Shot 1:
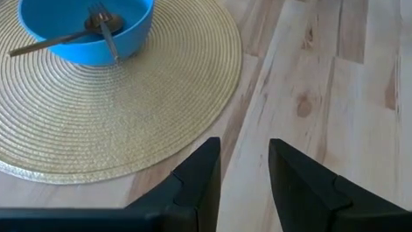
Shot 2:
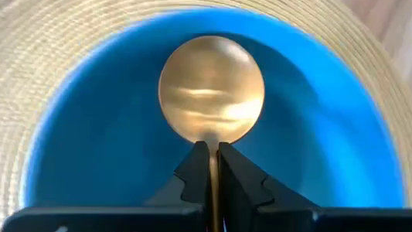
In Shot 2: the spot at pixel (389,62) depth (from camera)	8 inches.
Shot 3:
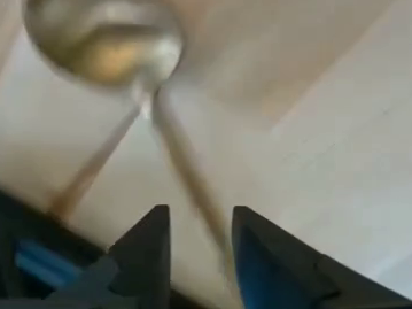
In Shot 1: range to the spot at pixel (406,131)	14 inches.
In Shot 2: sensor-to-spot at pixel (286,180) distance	6 inches.
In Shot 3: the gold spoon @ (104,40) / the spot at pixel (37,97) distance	2 inches.
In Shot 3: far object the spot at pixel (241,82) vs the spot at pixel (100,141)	The spot at pixel (100,141).
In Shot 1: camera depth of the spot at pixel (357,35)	17 inches.
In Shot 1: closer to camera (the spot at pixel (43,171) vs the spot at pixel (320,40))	The spot at pixel (43,171).
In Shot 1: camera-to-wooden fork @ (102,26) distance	12 inches.
